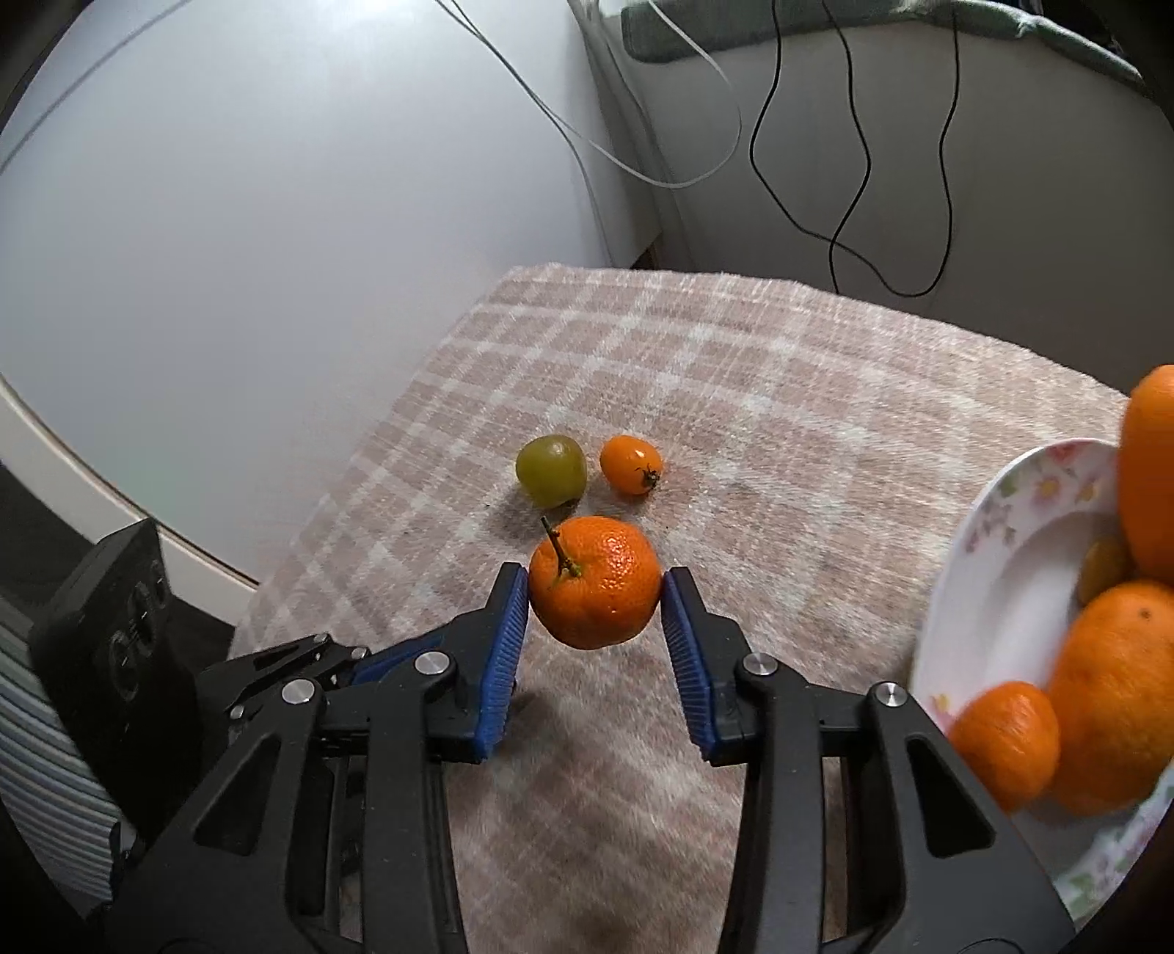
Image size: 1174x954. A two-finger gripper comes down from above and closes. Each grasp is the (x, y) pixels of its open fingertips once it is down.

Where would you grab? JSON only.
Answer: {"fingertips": [[612, 514], [652, 433]]}

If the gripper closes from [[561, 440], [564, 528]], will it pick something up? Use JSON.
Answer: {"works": true}

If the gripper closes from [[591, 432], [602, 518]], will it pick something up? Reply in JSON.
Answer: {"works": false, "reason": "slips"}

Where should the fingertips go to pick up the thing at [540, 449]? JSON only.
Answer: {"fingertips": [[555, 426], [557, 551]]}

